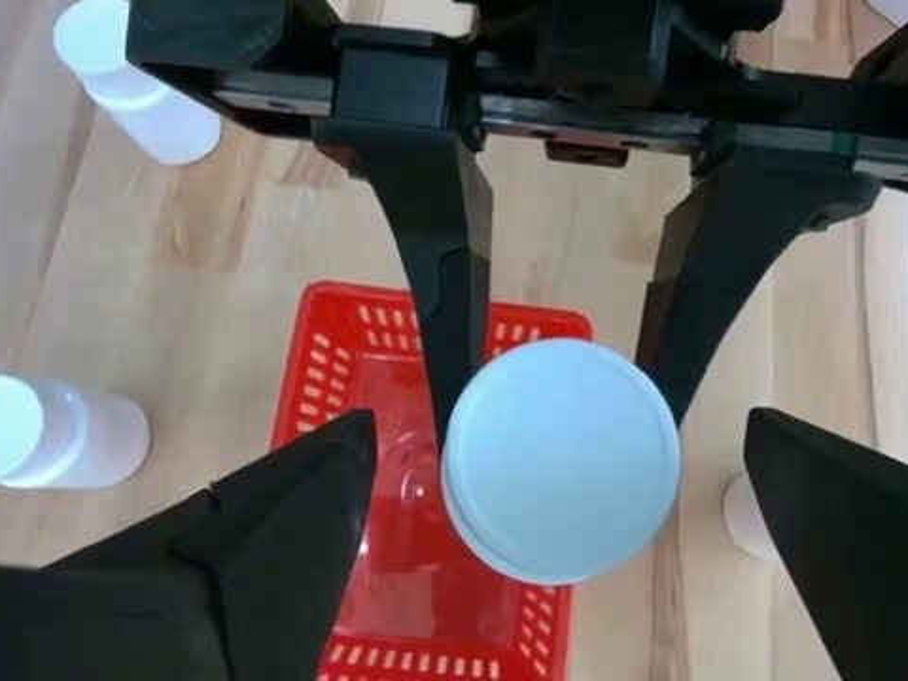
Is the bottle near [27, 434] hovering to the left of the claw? Yes
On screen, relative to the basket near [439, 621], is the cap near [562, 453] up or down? Up
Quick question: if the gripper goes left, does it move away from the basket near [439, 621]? No
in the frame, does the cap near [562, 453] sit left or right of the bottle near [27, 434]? Right
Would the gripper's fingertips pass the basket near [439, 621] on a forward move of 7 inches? Yes
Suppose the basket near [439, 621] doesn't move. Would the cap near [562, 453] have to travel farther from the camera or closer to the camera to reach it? Farther
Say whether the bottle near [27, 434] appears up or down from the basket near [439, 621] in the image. Up
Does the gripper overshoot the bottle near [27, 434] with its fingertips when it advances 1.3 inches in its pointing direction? No
